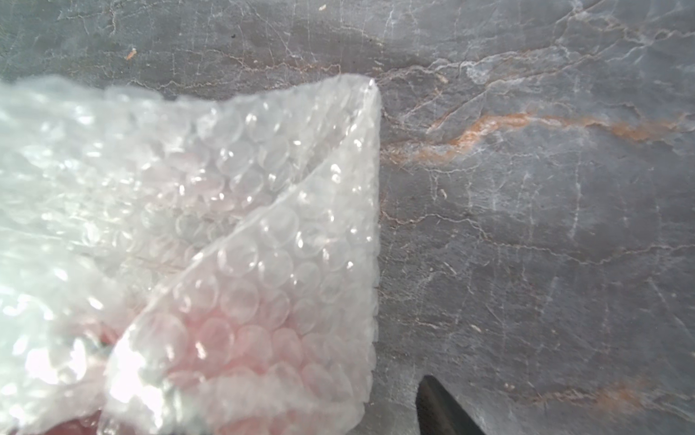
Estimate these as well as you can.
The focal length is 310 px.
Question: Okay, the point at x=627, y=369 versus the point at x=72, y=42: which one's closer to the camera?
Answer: The nearer one is the point at x=627, y=369.

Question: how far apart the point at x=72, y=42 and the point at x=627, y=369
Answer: Straight line: 0.364 meters.

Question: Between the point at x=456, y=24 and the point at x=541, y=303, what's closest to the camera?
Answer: The point at x=541, y=303 is closest.

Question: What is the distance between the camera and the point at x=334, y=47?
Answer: Close to 0.171 meters.

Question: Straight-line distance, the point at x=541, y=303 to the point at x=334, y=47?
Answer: My estimate is 0.155 meters.

